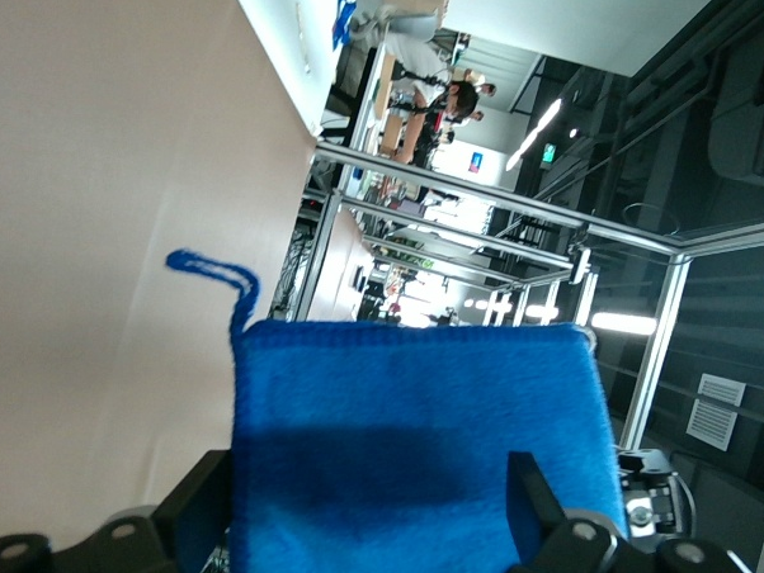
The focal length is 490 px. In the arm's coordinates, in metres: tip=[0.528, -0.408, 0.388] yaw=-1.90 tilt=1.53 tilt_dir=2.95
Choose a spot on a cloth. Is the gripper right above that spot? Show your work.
Cloth: at (376, 431)
Where the gripper would land: left of the image
Error right in the image ≈ 0.020 m
Error up in the image ≈ 0.014 m
Image right, in the arm's axes = (cos(yaw), sin(yaw)) = (cos(-1.90), sin(-1.90)) = (-0.323, -0.946)
Image up, in the arm's axes = (-sin(yaw), cos(yaw)) = (0.946, -0.323)
Move = error right × image right + error up × image up = 0.020 × (-0.323, -0.946) + 0.014 × (0.946, -0.323) = (0.007, -0.023) m
New position = tip + move = (0.528, -0.408) + (0.007, -0.023) = (0.535, -0.431) m
Distance to move = √(0.007² + (-0.023)²) = 0.024 m
Lined up (within 0.02 m)? 0.024 ≥ 0.02, so no
